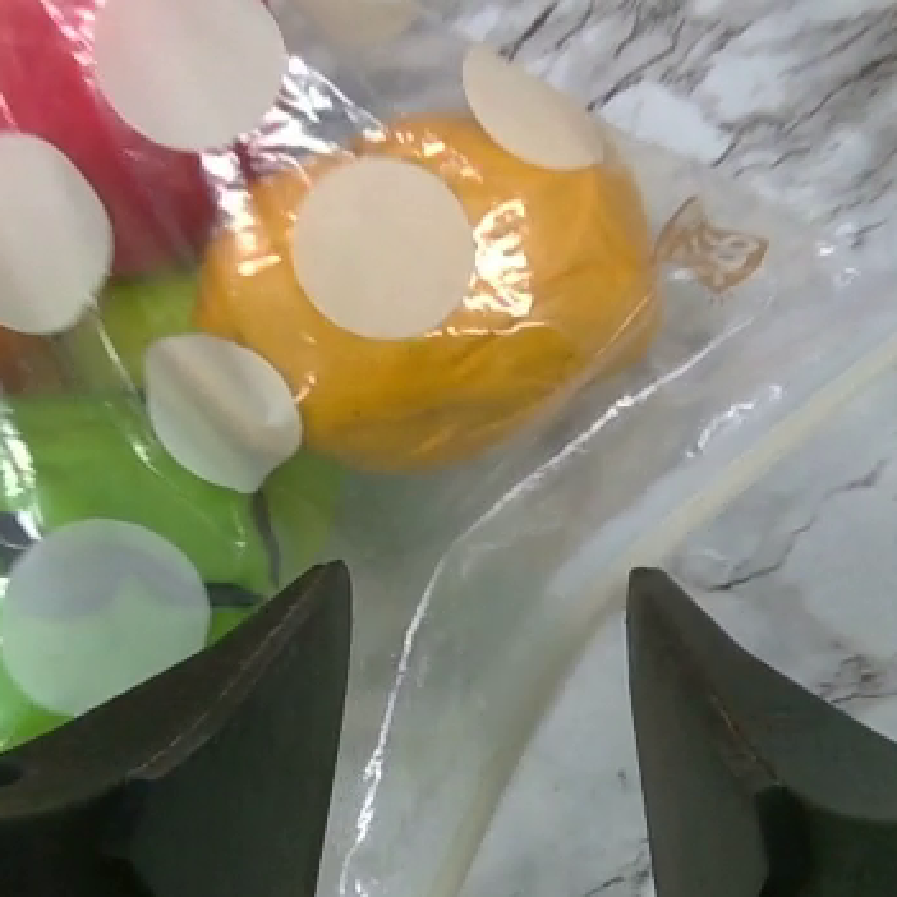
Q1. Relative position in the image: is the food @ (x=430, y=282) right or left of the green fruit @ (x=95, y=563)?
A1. Right.

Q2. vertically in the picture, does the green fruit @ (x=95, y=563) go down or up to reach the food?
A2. Up.

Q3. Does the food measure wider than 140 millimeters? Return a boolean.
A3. False

